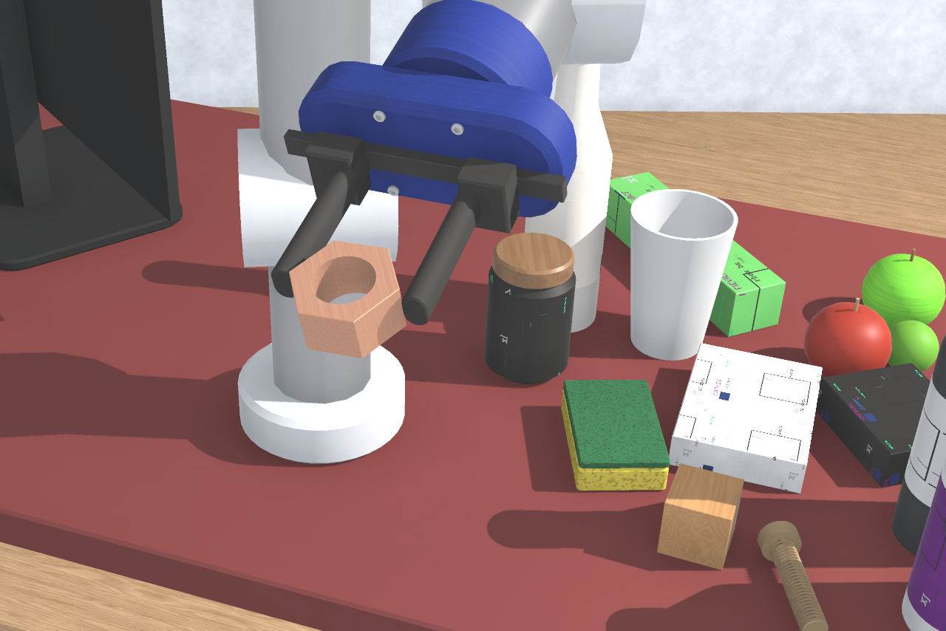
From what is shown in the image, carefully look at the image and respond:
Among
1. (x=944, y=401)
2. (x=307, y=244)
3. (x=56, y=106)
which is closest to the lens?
(x=307, y=244)

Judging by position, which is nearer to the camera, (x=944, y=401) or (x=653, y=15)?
(x=944, y=401)

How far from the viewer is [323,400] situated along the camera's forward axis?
34.73 inches

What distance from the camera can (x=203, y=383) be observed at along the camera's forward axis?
37.65 inches

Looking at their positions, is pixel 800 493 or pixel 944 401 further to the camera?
pixel 800 493

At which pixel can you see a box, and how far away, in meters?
(747, 417), 0.905 meters

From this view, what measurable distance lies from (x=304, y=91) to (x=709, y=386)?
1.180ft

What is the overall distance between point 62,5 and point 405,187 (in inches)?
20.88

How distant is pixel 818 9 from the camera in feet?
10.757

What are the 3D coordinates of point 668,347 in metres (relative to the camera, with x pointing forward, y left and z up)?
(0.996, -0.145, -0.024)

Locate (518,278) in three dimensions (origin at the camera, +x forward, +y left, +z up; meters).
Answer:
(0.921, -0.031, 0.025)

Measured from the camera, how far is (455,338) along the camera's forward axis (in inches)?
40.02

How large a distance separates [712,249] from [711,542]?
0.229 meters

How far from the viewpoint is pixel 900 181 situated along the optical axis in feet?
10.245

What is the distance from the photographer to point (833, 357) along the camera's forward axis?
95.7 centimetres

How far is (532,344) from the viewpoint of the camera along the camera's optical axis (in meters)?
0.945

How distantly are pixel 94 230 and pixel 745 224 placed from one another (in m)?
0.559

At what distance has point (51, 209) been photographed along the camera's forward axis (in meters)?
1.138
